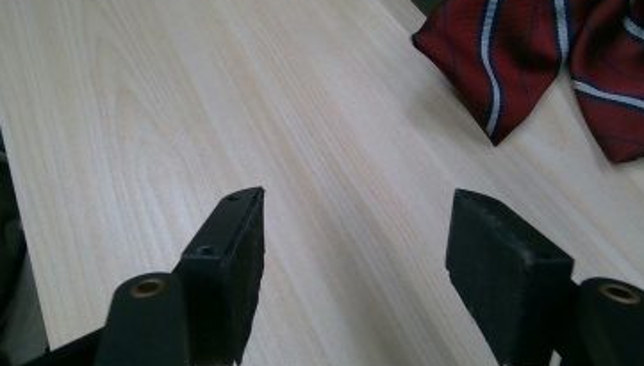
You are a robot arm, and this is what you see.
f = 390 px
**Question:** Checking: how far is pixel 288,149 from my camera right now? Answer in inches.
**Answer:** 7.3 in, roughly.

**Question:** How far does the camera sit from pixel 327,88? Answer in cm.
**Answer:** Roughly 19.5 cm.

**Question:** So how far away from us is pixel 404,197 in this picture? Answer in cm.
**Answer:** Pixel 404,197 sits about 17.1 cm away.

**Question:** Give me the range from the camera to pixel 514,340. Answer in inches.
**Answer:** 2.8 in from the camera.

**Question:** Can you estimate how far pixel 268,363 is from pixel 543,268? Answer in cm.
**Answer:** Best guess: 12.1 cm.

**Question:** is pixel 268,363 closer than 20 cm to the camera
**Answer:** yes

